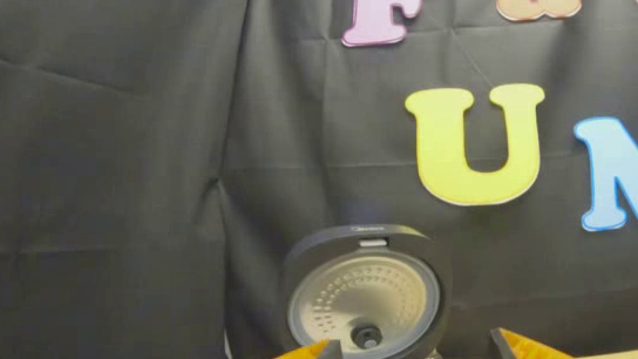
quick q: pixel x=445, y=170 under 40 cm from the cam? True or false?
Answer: false
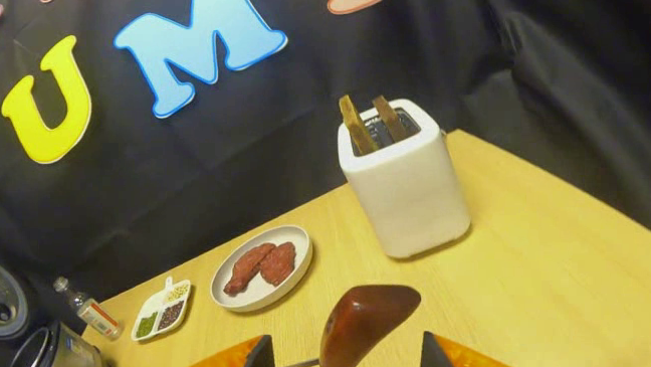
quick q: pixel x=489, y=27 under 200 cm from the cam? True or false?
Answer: true
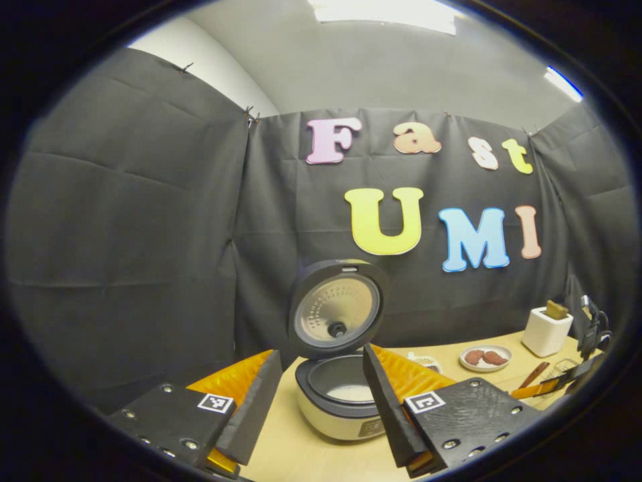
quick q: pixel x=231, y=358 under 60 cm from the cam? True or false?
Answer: false
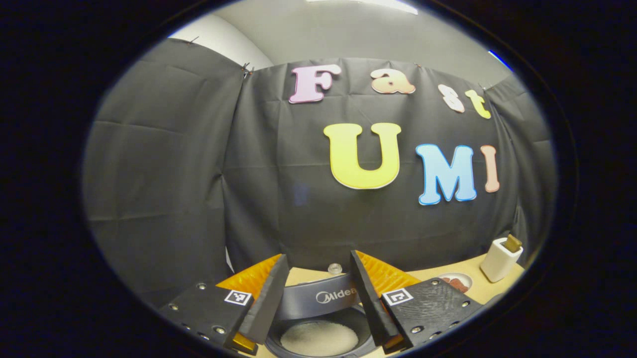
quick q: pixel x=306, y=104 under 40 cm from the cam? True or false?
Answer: false
